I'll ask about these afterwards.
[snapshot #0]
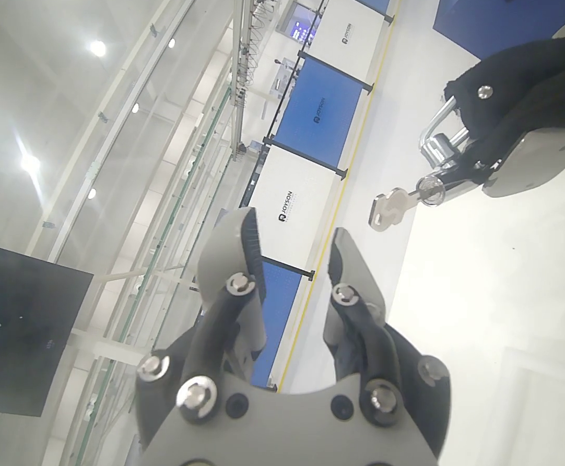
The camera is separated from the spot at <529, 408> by 0.26 meters.
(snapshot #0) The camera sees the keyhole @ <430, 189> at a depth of 0.14 meters.
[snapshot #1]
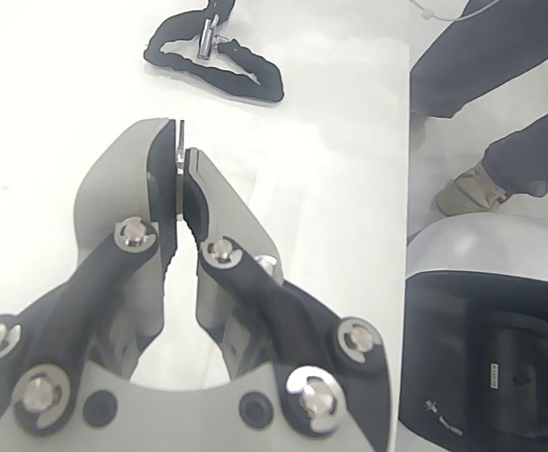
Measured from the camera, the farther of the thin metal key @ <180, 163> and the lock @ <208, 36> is the lock.
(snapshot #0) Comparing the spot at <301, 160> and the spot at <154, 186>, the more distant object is the spot at <154, 186>.
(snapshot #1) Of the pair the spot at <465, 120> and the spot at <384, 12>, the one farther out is the spot at <465, 120>.
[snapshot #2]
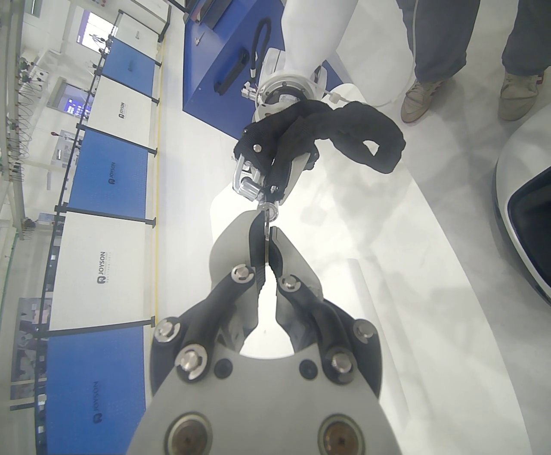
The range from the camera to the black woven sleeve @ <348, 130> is 0.19 meters.
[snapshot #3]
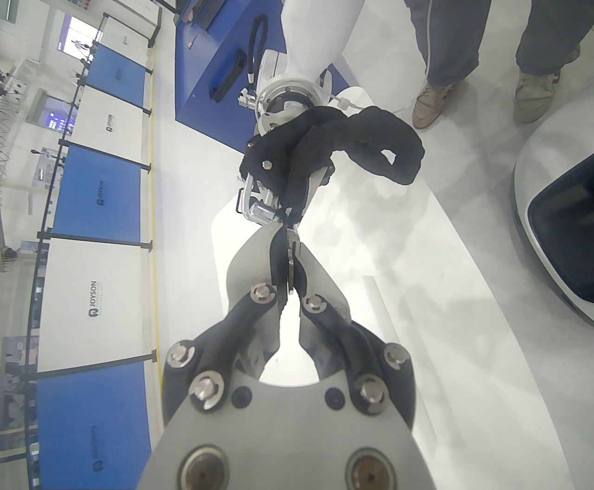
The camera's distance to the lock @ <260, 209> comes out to 0.16 meters.
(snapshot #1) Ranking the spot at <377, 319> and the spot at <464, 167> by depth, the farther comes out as the spot at <464, 167>.
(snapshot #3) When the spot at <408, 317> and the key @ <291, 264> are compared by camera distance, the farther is the spot at <408, 317>.
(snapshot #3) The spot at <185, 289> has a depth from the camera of 2.29 meters.
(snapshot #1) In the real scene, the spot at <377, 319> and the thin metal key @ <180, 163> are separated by 0.31 meters, point to point.
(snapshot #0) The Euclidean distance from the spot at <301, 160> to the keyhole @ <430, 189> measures 3.40 meters.
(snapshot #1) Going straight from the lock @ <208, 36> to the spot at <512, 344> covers 0.77 meters.
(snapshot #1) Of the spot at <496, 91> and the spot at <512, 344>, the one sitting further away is the spot at <496, 91>.
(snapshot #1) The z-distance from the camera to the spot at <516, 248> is 0.78 meters.
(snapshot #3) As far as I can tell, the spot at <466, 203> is 0.80 meters from the camera.
